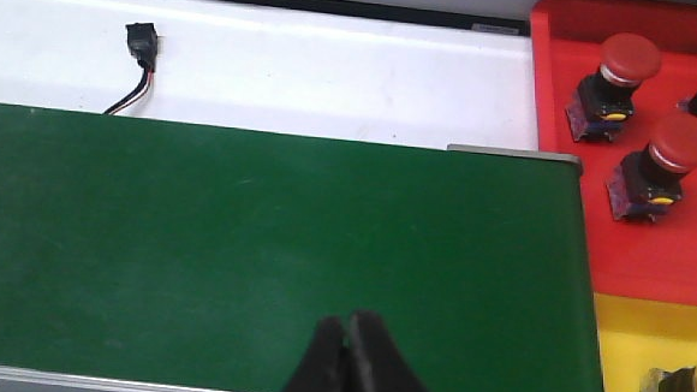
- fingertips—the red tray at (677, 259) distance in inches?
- Estimated at 13.5 in.
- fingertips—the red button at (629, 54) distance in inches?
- Estimated at 13.1 in.
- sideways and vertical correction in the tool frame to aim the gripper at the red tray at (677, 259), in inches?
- You'd move 8.2 in right and 3.9 in down.
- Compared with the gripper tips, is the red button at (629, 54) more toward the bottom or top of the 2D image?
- The red button at (629, 54) is nearer the top of the 2D image than the gripper tips.
